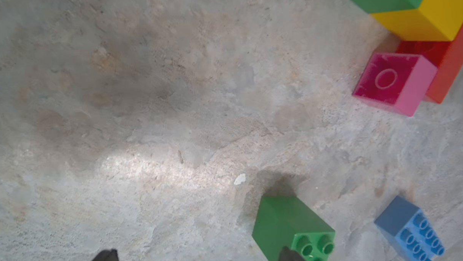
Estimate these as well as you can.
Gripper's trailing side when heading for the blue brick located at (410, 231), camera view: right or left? Left.
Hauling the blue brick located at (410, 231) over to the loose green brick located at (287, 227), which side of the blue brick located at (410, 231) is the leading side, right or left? Left.
